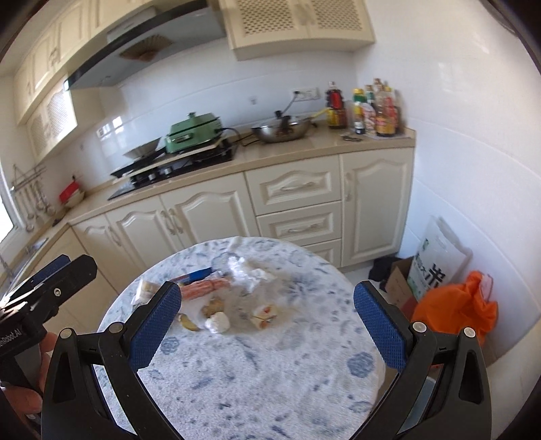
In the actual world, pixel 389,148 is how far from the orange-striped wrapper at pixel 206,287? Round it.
0.90 m
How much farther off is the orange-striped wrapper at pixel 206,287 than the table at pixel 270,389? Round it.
0.12 m
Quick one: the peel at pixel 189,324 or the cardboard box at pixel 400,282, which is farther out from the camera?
the cardboard box
